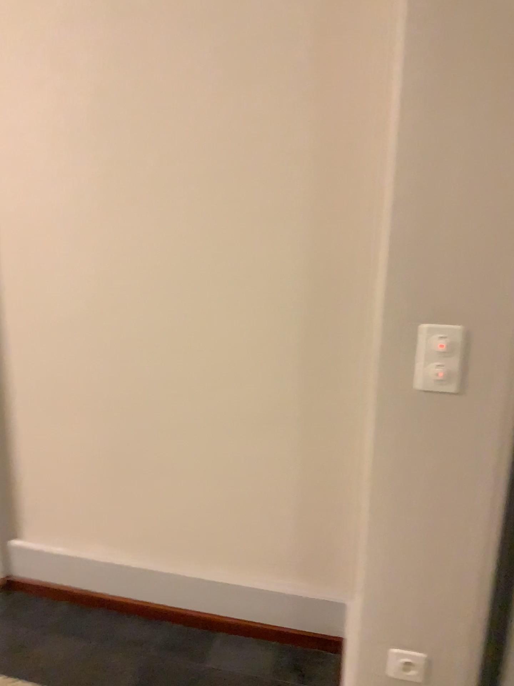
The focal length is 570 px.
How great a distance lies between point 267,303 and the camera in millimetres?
1723

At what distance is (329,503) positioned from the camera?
1.78 meters

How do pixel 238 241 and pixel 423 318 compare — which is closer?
pixel 423 318

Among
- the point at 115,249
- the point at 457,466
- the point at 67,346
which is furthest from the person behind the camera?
the point at 67,346

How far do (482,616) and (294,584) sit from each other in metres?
0.75

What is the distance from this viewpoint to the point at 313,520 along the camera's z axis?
1862mm

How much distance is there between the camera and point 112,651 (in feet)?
6.15

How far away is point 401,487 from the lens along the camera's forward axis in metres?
1.27

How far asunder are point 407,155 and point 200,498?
1.26m

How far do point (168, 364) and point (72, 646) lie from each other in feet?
3.27

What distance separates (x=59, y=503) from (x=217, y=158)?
1344mm

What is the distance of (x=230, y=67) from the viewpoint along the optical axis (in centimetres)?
158

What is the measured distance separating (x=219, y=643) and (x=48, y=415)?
0.97 metres

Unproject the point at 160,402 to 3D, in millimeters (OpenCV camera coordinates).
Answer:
(-314, 219, 1875)

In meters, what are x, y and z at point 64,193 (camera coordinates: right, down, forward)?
(-0.59, -0.44, 1.76)

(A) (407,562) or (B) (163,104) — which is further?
(B) (163,104)

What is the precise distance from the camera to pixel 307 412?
5.87 ft

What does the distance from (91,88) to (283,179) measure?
2.08 ft

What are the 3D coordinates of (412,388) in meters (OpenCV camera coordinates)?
(0.33, 0.11, 1.21)

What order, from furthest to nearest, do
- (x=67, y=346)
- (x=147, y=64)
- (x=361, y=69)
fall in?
(x=67, y=346)
(x=147, y=64)
(x=361, y=69)

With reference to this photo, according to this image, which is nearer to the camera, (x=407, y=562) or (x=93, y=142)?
(x=407, y=562)

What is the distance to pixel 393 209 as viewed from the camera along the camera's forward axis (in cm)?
122

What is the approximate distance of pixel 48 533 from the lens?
2.11m
